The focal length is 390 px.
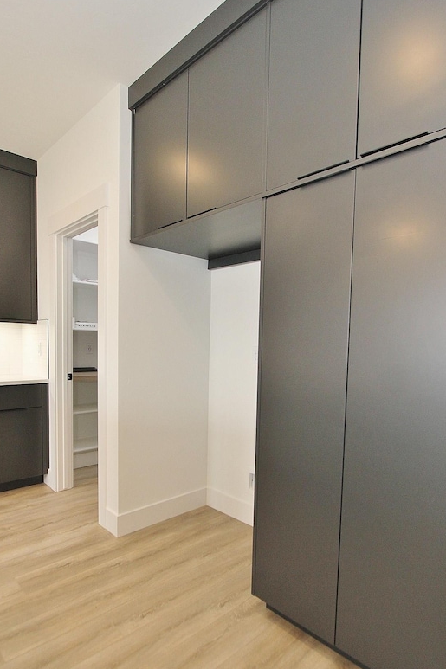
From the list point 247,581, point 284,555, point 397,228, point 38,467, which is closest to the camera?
point 397,228

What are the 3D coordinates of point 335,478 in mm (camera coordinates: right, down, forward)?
(428, 553, 1475)

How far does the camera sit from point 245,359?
2752 mm

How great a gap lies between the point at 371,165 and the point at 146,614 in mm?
2073

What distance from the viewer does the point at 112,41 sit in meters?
2.17

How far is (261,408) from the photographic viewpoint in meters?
1.74

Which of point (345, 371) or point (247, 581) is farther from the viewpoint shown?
point (247, 581)

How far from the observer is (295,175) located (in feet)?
5.44

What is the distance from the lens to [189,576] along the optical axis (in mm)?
1981

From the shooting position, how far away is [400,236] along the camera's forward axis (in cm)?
136

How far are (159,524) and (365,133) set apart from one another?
2.50 metres

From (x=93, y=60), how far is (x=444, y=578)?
2938 mm

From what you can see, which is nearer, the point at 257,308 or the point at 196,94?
the point at 196,94

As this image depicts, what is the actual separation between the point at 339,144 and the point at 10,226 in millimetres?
2879

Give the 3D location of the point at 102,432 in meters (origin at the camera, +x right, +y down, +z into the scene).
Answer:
(-0.82, 0.67, 2.56)

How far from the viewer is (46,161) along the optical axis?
131 inches

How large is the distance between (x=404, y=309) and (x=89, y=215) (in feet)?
7.17

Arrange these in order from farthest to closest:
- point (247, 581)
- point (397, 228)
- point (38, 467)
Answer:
1. point (38, 467)
2. point (247, 581)
3. point (397, 228)

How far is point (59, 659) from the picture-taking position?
4.60 ft

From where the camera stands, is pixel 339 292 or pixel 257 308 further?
pixel 257 308

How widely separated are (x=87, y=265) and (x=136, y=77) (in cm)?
235

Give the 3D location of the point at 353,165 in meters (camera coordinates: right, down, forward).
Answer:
(0.46, -0.60, 1.48)

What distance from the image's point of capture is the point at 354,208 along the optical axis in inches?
58.4
